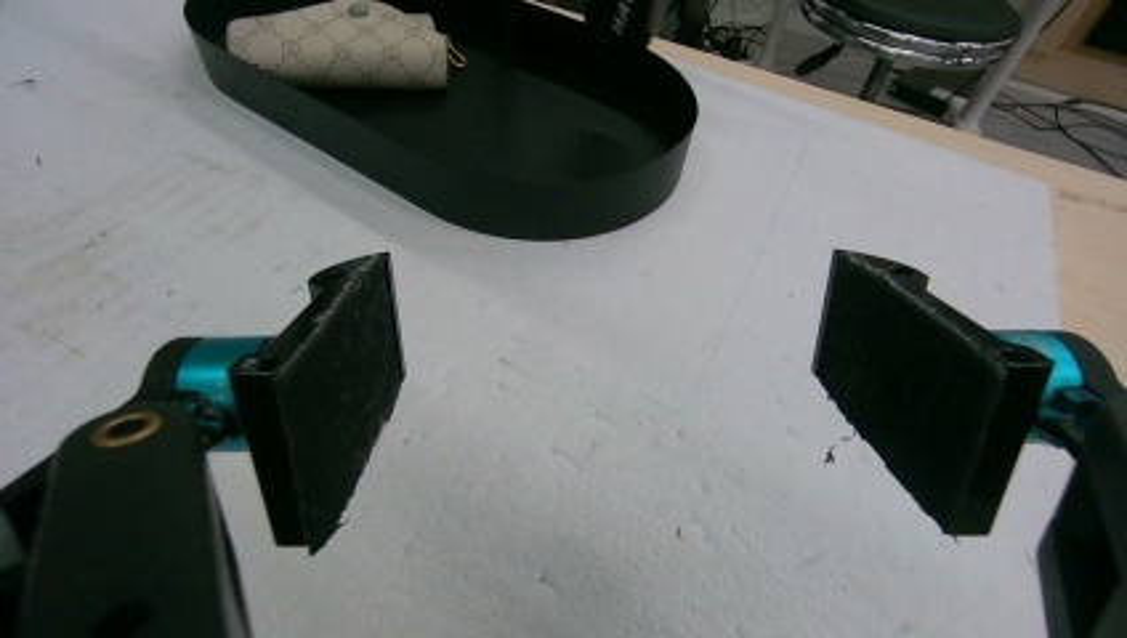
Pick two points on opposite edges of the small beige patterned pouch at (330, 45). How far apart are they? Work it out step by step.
Physical size ≈ 11.1 cm
Opposite edges: (227, 45), (450, 45)
Apparent size = 450 - 227 = 223 px
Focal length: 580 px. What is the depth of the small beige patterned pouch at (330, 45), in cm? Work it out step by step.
Distance = focal length × physical size / apparent size = 580 × 11.1 / 223 = 28.9 cm
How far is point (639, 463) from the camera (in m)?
0.180
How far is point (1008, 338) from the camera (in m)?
0.080
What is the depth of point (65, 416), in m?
0.175
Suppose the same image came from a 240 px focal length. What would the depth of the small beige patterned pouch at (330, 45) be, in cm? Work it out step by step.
Distance = focal length × physical size / apparent size = 240 × 11.1 / 223 = 11.9 cm
